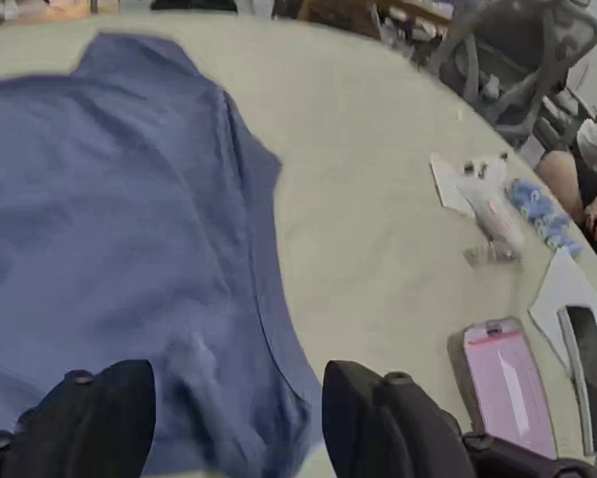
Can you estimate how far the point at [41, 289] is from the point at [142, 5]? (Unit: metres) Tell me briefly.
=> It comes to 1.223 metres.
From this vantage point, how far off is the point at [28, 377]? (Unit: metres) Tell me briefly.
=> Looks like 0.117 metres.
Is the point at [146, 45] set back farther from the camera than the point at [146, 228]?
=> Yes.
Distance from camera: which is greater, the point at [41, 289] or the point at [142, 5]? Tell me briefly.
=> The point at [142, 5], by depth.
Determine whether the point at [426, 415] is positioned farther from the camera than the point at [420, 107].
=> No.
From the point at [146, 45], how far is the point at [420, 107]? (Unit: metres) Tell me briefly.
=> They're about 0.450 metres apart.
